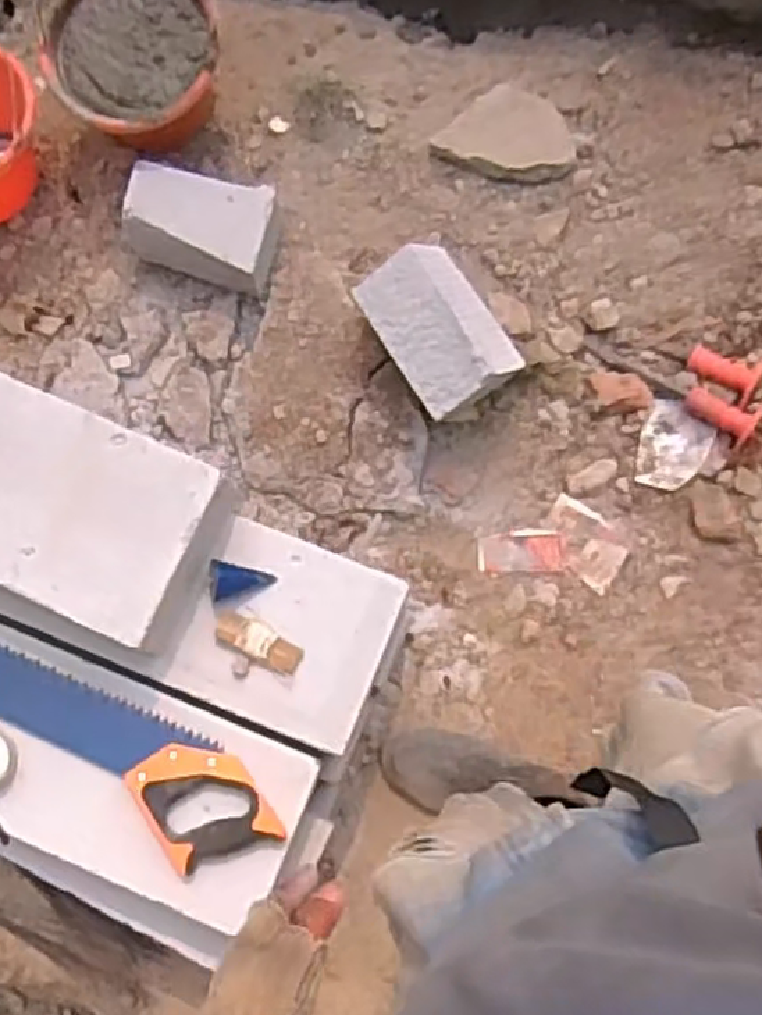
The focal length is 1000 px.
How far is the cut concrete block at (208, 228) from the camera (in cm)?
137.3
